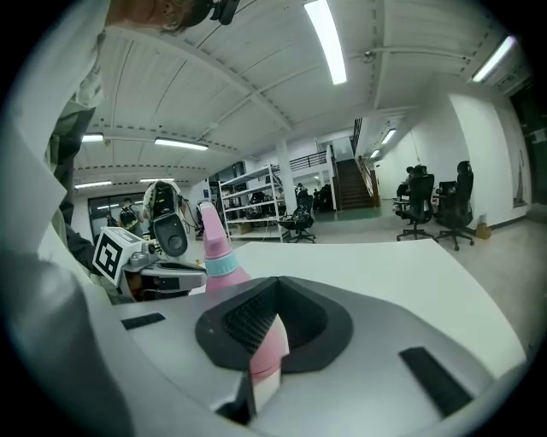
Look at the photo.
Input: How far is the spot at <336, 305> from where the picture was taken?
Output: 5.9 cm
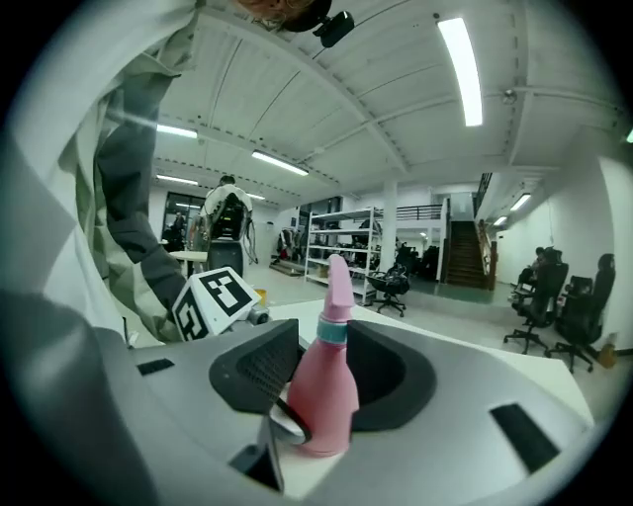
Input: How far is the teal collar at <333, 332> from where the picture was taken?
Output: 10.2 cm
